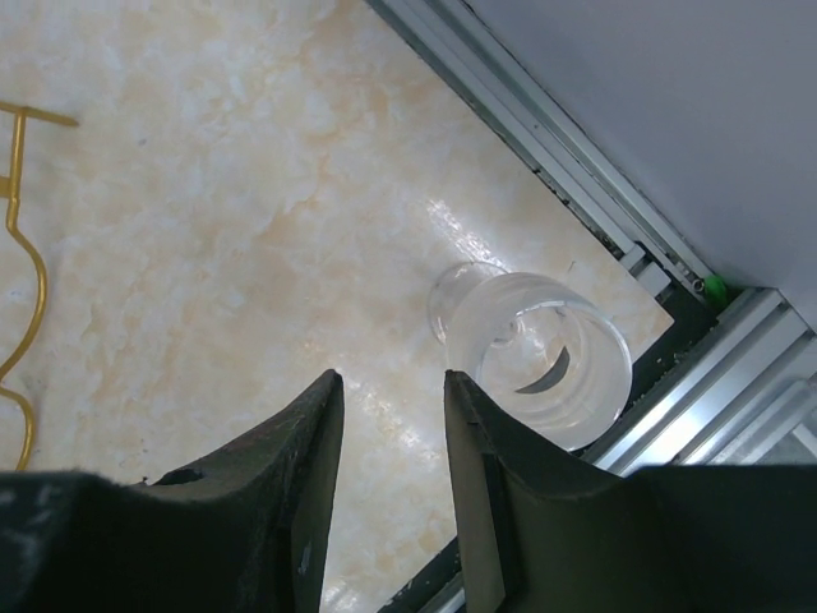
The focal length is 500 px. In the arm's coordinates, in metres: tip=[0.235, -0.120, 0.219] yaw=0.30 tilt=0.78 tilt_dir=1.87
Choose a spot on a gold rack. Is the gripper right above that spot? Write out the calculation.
Gold rack: pixel (9, 184)
Spot straight below the gripper: (398, 313)
Error right in the picture ≈ -0.253 m
Error up in the picture ≈ 0.082 m
Picture right, in the arm's axes = (cos(yaw), sin(yaw)) = (cos(0.30), sin(0.30)) = (0.955, 0.296)
Picture up, in the arm's axes = (-sin(yaw), cos(yaw)) = (-0.296, 0.955)
Move = error right * picture right + error up * picture up = -0.253 * (0.955, 0.296) + 0.082 * (-0.296, 0.955) = (-0.266, 0.003) m
Target = tip + move = (0.235, -0.120) + (-0.266, 0.003) = (-0.031, -0.117) m
Length of the move = sqrt((-0.266)^2 + 0.003^2) = 0.266 m
Lined up (within 0.02 m)? 0.266 >= 0.02, so no
